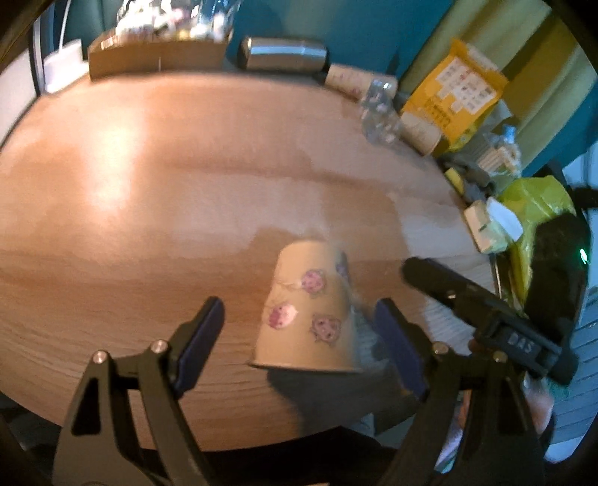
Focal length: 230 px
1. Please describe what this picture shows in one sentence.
An upside-down paper cup with pink cartoon designs stands on a wooden table in front of a dark two-fingered gripper, with assorted items such as a clear bottle, a metallic cylinder and yellow packaging along the table's far and right edges.
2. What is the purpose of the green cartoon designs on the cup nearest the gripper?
The designs are pink, not green; they appear decorative.
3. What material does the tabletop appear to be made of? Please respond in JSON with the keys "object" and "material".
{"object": "tabletop", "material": "wood"}
4. For this image, determine the depth of the yellow bag at pixel column 460, row 94.
Around 11.8 inches
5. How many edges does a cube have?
Twelve edges.
